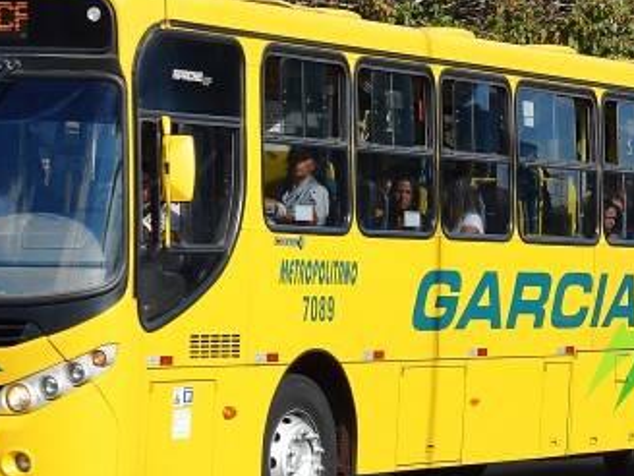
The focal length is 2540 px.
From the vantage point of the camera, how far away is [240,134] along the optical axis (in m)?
14.6

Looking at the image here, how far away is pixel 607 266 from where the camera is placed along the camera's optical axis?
1870 cm

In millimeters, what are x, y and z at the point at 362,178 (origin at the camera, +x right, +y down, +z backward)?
(282, -366, -15728)

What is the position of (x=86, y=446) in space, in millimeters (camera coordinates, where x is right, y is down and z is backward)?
(-1207, 1086, -13250)

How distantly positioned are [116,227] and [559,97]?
5598mm

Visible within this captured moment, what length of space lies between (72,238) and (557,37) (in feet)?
54.6

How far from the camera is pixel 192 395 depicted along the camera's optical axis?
46.1 ft

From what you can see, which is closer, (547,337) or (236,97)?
(236,97)

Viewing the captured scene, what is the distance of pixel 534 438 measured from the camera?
17677 mm

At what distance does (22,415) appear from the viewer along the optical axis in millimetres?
13220

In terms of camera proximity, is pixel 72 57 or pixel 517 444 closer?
pixel 72 57

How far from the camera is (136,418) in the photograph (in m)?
13.5

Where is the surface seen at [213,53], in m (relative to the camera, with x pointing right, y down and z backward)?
(-0.59, -1.05, -14.47)

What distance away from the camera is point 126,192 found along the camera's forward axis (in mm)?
13510

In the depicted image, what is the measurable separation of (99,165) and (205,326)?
1264 mm

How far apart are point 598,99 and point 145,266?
19.7ft

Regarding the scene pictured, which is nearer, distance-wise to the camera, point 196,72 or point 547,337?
point 196,72

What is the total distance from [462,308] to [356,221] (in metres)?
1.53

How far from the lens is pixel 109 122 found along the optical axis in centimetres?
1352

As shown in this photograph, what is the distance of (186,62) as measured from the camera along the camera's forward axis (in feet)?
46.7

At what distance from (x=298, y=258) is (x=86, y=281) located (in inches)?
81.0
